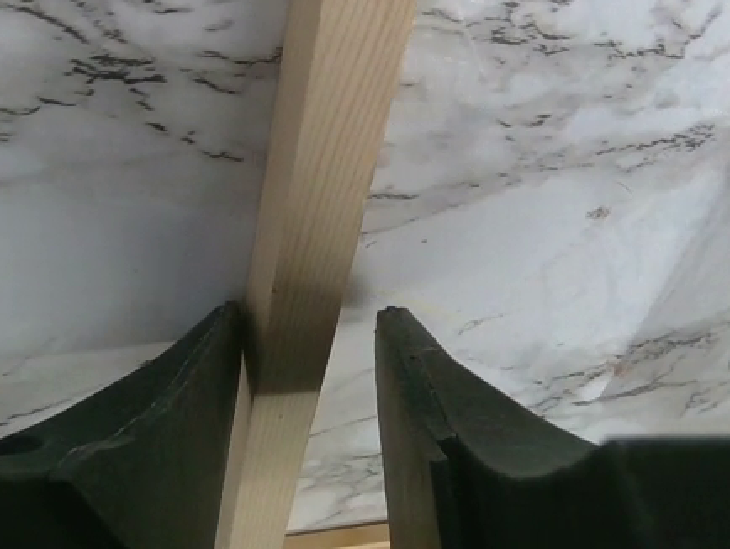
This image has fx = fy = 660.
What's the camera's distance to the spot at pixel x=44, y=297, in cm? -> Roughly 13.3cm
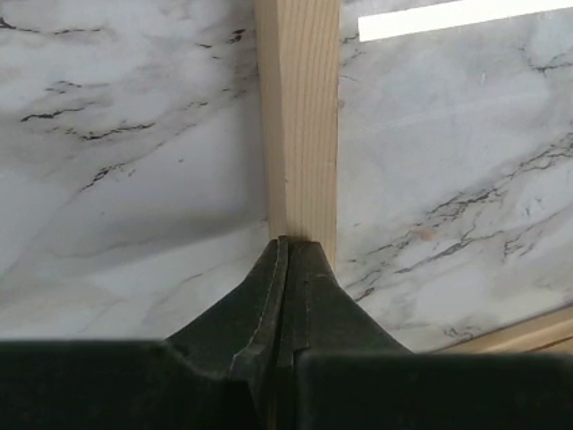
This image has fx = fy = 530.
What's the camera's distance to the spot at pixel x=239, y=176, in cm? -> Roughly 15.5cm
